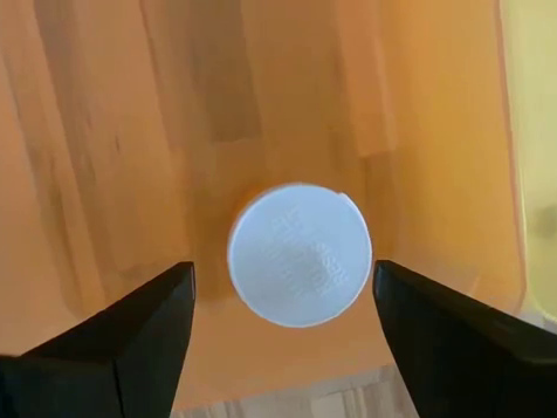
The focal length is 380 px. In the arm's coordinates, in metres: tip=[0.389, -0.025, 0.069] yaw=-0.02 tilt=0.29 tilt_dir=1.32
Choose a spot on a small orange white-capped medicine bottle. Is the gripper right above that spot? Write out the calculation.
Small orange white-capped medicine bottle: at (298, 253)
Going straight down, the gripper lands at: (289, 275)
Offset right in the image: about 0.003 m
Offset up in the image: about 0.006 m
Image right, in the arm's axes = (cos(yaw), sin(yaw)) = (cos(-0.02), sin(-0.02)) = (1.000, -0.020)
Image up, in the arm's axes = (-sin(yaw), cos(yaw)) = (0.020, 1.000)
Move = offset right * image right + offset up * image up = 0.003 * (1.000, -0.020) + 0.006 * (0.020, 1.000) = (0.003, 0.006) m
New position = tip + move = (0.389, -0.025) + (0.003, 0.006) = (0.392, -0.019) m
Length of the move = sqrt(0.003^2 + 0.006^2) = 0.007 m
Lined up (within 0.02 m)? 0.007 < 0.02, so yes
